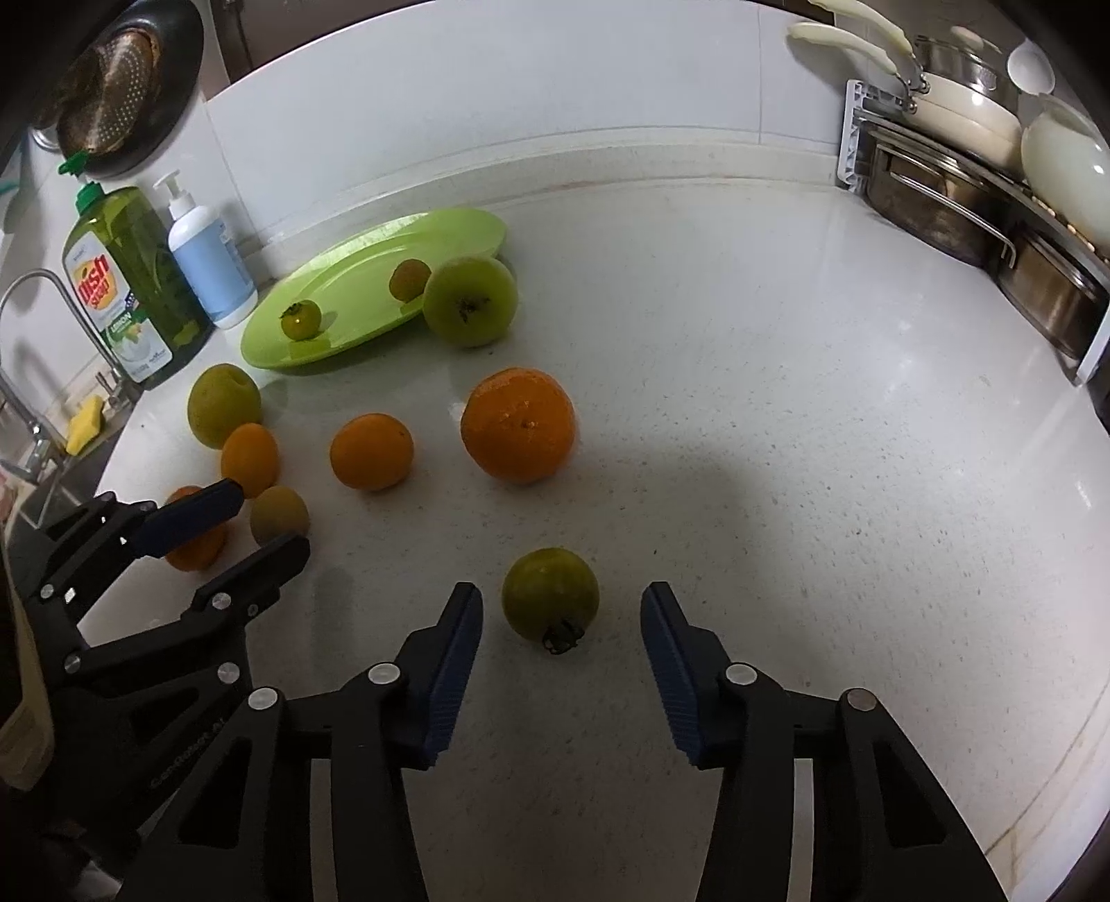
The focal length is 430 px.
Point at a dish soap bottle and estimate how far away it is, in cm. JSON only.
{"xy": [225, 293], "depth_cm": 29.0}
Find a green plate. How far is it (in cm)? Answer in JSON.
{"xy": [345, 279], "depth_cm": 30.2}
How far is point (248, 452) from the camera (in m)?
0.16
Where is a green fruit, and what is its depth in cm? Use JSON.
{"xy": [549, 593], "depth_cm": 11.3}
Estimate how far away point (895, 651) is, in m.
0.11
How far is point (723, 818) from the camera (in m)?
0.05
